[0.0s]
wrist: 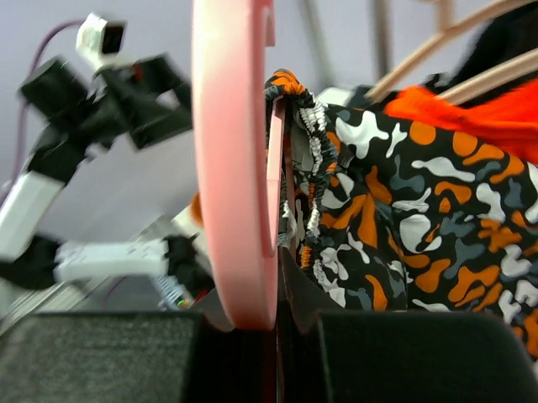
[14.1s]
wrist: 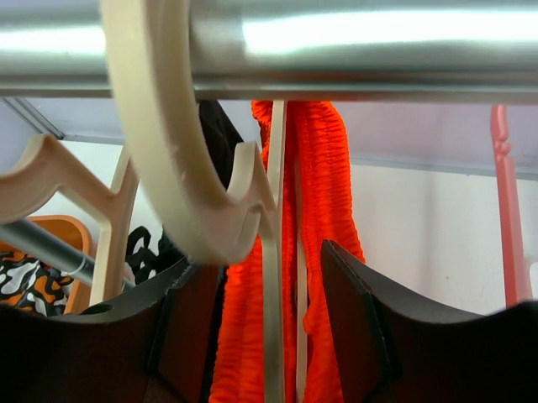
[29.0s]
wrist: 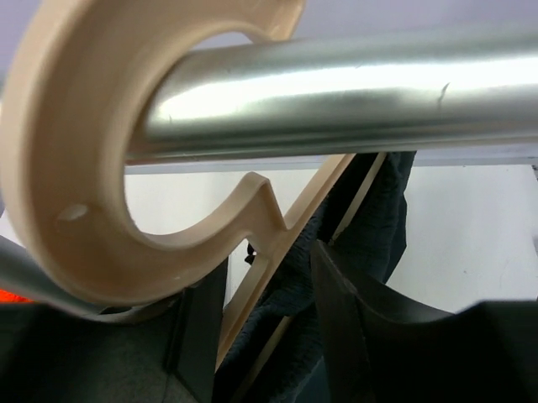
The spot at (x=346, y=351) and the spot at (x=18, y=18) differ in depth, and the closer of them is the spot at (x=346, y=351).
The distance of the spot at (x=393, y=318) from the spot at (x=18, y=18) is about 24 in.
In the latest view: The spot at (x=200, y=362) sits 3 in from the camera.
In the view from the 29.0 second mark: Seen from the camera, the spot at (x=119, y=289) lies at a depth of 3 in.
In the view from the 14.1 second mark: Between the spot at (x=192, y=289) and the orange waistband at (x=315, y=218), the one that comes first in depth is the spot at (x=192, y=289).
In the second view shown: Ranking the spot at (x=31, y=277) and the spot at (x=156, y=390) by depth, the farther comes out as the spot at (x=31, y=277).
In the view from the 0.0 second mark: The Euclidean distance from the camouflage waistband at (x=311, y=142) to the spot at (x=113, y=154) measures 30 in.
